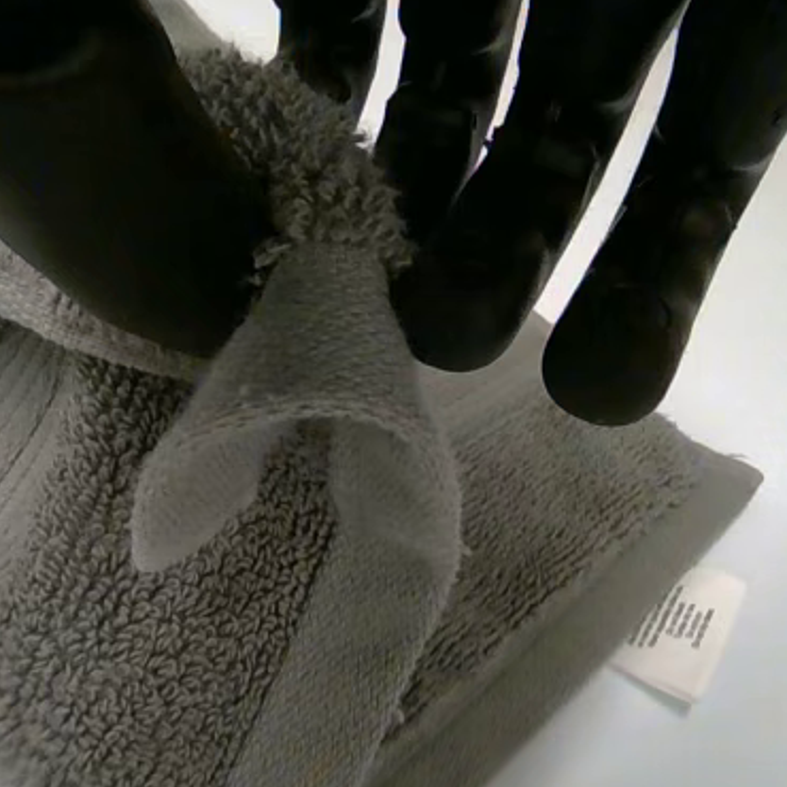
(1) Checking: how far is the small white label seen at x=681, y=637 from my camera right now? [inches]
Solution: 8.9 in
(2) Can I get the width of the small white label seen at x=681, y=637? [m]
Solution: 0.022 m
